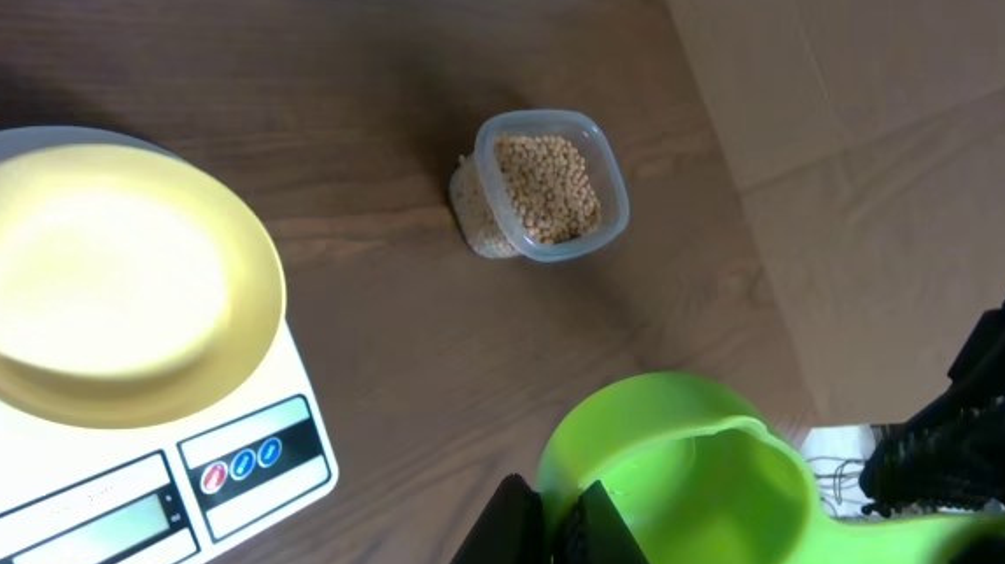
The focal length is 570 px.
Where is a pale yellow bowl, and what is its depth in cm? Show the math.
Location: (139, 281)
Edges: (137, 149), (137, 426)
Apparent size = 426 − 149 = 277 px
Physical size ≈ 11.6 cm
Distance from the camera = focal length × physical size ÷ apparent size = 570 × 11.6 ÷ 277 = 23.9 cm
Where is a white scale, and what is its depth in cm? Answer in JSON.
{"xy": [123, 505], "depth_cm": 26.0}
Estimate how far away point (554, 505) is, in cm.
8.5
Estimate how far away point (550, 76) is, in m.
0.61
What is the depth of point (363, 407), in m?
0.38
